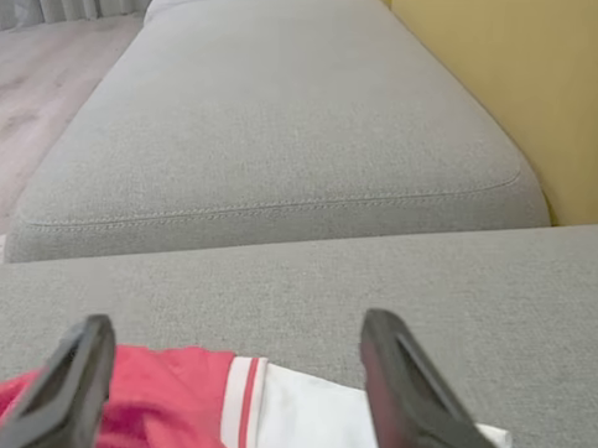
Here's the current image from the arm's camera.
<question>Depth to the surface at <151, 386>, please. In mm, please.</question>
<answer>256</answer>
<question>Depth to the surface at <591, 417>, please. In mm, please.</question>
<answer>284</answer>
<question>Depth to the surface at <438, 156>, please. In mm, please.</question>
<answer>640</answer>
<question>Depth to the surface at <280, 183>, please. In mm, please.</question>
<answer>611</answer>
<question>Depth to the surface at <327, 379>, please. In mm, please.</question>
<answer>306</answer>
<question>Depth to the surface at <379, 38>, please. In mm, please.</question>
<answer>1039</answer>
